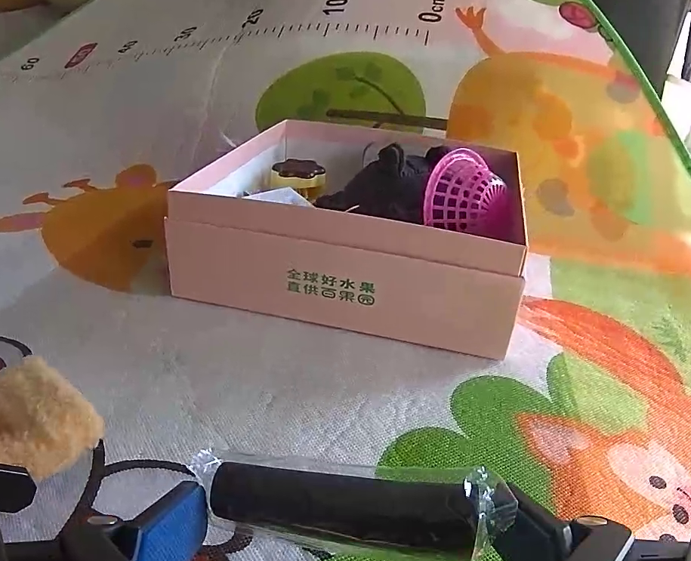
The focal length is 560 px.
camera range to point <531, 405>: 10.3 inches
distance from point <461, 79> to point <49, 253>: 15.5 inches
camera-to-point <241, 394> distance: 10.2 inches
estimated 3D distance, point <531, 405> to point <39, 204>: 17.6 inches
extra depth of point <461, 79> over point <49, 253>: 5.1 inches
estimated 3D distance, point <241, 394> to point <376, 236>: 3.9 inches
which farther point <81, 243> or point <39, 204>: point <39, 204>
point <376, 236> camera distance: 10.8 inches
